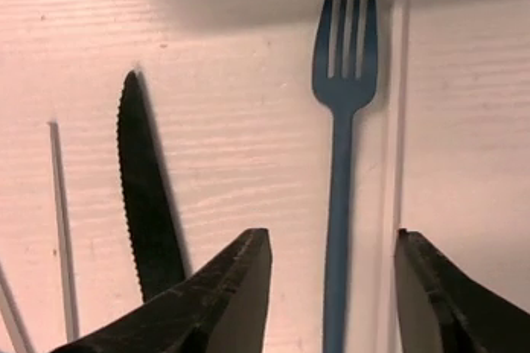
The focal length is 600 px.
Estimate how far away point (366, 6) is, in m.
0.21
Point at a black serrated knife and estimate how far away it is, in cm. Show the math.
Position in the image: (157, 253)
Opposite edges: (123, 189), (165, 181)
Size in the image = sqrt((165 - 123)^2 + (189 - 181)^2) = 43 px
Physical size: about 1.7 cm
Distance from the camera = focal length * physical size / size in the image = 600 * 1.7 / 43 = 23.7 cm
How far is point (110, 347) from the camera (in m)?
0.08
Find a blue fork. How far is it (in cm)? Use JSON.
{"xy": [343, 64], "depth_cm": 21.3}
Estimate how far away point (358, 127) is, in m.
0.22
